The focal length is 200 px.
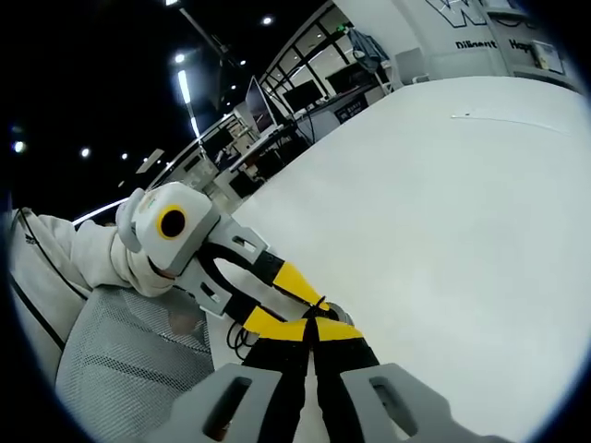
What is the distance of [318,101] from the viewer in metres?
2.428

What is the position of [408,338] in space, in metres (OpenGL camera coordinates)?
(0.070, -0.075, -0.103)

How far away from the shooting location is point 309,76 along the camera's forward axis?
10.960 ft

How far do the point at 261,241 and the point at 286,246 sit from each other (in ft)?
0.360

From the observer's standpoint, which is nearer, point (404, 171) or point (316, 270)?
point (316, 270)

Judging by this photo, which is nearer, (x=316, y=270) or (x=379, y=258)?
(x=379, y=258)

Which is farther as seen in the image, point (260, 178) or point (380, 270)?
point (260, 178)

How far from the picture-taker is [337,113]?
183.6 centimetres

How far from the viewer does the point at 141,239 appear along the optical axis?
110mm

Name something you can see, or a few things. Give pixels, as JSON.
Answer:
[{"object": "thin black rubber ring", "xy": [331, 313]}]

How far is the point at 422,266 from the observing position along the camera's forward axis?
0.136 metres

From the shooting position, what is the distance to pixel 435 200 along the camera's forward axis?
0.172 metres

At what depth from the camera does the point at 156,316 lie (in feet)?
0.727

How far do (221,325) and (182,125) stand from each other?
528.9 cm

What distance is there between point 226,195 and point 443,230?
418.9 centimetres

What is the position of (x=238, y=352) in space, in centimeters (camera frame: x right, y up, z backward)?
(-7.2, -13.6, -17.2)

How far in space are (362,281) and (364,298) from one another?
1.8 cm

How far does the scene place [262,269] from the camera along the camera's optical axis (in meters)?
0.147
